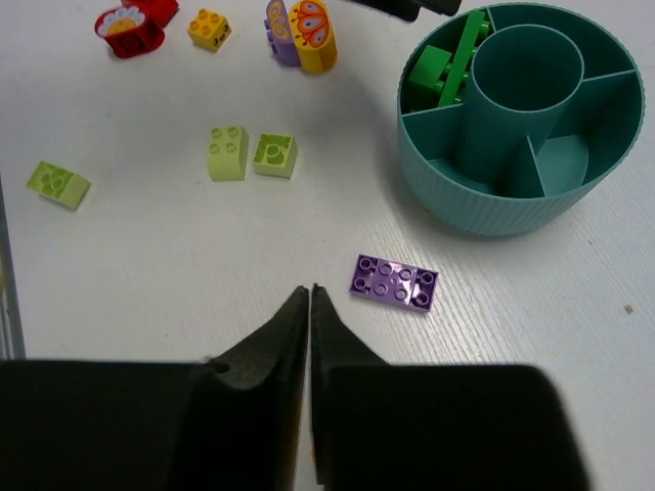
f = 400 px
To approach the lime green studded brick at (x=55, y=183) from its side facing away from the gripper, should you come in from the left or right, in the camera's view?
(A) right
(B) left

(B) left

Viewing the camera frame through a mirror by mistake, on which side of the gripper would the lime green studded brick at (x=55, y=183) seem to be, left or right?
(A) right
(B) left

(A) right

